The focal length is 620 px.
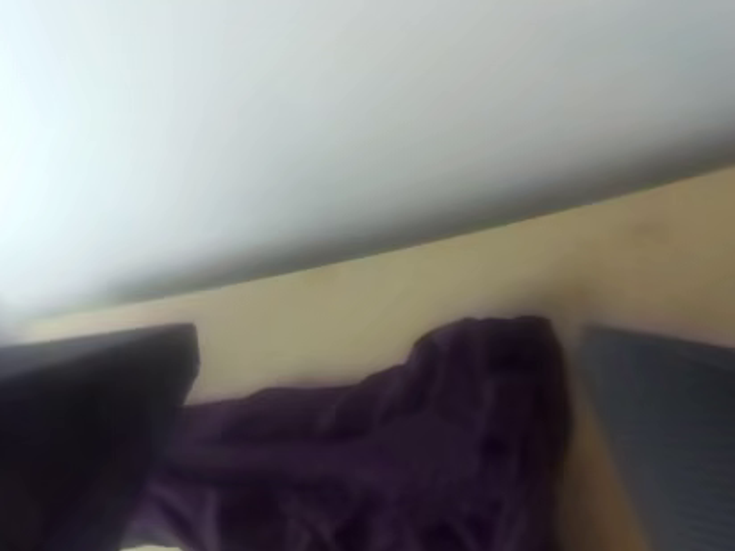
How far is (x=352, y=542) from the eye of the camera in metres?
0.39

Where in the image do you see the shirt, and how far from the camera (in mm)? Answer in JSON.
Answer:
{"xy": [393, 489], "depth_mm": 389}

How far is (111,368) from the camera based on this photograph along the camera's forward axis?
8.4cm

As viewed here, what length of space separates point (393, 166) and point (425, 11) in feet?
0.63

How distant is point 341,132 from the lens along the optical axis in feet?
2.01

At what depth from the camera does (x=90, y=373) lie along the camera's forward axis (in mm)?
79

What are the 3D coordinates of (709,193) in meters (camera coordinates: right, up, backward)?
(0.260, 0.056, -0.413)

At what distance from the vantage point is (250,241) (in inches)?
31.48

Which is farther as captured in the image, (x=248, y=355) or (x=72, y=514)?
(x=248, y=355)

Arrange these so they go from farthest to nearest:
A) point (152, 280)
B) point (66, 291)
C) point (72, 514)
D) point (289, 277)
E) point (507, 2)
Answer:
point (66, 291)
point (152, 280)
point (289, 277)
point (507, 2)
point (72, 514)

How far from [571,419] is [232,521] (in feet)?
0.87

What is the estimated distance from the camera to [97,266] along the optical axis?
3.134 ft

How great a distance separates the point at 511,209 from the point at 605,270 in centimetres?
23.6

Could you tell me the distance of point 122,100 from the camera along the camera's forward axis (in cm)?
63.2

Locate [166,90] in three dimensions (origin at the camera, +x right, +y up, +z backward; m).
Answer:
(-0.215, 0.191, -0.605)

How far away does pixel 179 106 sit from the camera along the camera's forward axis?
2.041ft

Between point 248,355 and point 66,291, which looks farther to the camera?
point 66,291

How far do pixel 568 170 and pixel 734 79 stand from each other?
19.4cm
